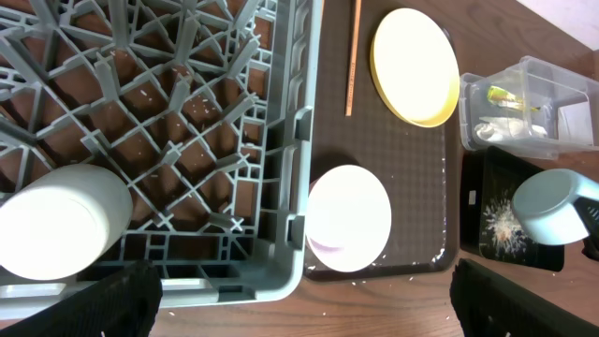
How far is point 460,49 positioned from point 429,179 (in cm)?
26.0

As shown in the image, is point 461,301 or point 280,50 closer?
point 461,301

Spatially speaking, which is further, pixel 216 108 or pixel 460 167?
pixel 460 167

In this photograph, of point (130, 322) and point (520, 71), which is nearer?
point (130, 322)

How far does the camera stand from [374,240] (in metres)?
0.370

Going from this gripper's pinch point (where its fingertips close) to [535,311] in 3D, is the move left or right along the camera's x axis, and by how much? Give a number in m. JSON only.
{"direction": "right", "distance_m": 0.050}

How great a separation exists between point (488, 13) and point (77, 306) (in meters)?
0.764

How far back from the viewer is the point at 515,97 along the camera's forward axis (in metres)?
0.467

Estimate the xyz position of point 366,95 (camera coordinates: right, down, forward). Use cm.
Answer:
(9.2, -10.5, 43.2)

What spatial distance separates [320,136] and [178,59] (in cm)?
18.5

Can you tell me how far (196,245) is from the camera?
0.303m

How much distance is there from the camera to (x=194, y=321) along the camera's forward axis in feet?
1.005

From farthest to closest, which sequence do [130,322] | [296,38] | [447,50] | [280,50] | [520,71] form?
[447,50] → [520,71] → [280,50] → [296,38] → [130,322]

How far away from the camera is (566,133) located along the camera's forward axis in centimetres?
65.4

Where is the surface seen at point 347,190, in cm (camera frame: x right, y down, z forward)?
(5.7, 2.7, 37.9)

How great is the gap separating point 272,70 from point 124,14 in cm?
15.3

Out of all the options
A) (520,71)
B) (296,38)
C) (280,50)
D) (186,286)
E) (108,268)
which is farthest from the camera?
(520,71)

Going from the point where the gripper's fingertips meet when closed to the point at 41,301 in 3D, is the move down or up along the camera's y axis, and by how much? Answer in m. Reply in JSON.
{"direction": "down", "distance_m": 0.049}

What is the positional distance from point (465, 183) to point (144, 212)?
1.567ft

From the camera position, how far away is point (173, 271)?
0.282m

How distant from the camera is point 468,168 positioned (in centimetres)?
50.9

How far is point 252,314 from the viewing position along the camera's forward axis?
33.4cm

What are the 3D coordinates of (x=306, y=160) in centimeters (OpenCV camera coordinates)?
(0.4, -0.8, 26.8)

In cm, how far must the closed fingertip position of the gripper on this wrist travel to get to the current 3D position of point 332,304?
32.0

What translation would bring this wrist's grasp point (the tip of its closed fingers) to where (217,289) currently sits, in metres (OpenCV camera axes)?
(-0.066, 0.063, 0.147)

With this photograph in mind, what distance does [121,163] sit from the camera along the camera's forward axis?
28.2 centimetres

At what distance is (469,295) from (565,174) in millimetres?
467
